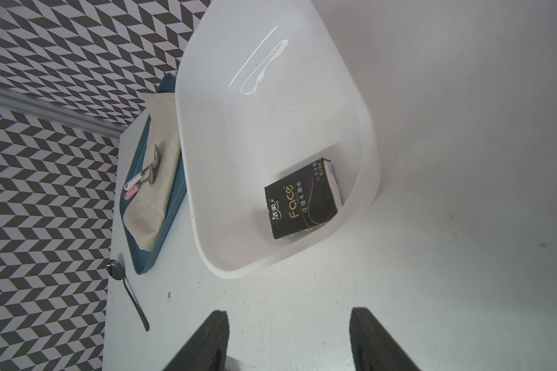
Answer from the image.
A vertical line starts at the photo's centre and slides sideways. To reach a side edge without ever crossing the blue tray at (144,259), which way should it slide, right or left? Right.
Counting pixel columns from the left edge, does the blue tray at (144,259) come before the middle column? Yes.
